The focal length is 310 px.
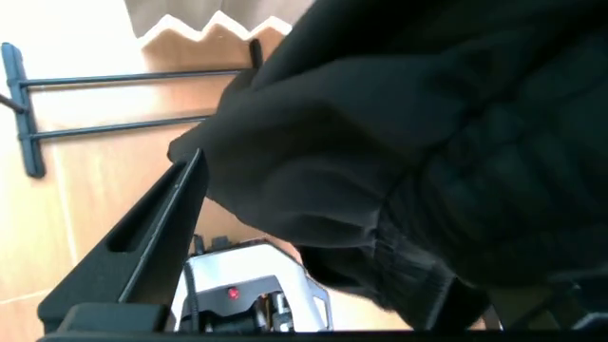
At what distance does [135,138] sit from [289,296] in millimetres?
721

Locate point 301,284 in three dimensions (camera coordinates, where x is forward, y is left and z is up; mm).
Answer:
(935, -1, -343)

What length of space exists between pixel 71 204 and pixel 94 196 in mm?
65

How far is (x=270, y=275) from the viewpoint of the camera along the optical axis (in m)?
0.929

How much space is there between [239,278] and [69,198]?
1.932 feet

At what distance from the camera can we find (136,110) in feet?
3.421

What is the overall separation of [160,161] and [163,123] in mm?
131

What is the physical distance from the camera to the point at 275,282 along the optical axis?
93.1 centimetres

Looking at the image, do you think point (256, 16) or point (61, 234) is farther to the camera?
point (256, 16)

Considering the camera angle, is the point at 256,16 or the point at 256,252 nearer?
the point at 256,252

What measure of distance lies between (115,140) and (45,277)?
0.461m

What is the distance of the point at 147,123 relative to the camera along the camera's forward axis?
1046 mm

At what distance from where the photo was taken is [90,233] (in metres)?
0.973

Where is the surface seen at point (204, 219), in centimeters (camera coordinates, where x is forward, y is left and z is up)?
(111.4, 34.6, -17.6)

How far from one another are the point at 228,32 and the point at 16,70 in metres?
0.660

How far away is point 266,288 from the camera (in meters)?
0.925

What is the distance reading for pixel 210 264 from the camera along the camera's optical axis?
2.885 feet

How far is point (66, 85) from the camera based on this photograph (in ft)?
3.155

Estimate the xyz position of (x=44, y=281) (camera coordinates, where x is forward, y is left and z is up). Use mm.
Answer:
(920, 770, -333)

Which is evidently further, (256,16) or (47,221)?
(256,16)

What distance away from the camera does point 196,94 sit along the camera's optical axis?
3.680 ft
